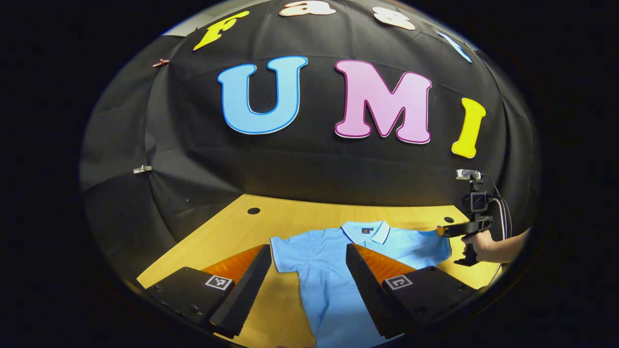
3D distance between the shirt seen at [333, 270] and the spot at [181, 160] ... 29.6 in.
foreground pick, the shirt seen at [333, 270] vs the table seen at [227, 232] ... The shirt.
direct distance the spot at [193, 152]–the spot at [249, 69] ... 18.2 in.
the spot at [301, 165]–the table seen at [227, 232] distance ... 14.6 in.
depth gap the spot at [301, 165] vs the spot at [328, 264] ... 8.2 in.
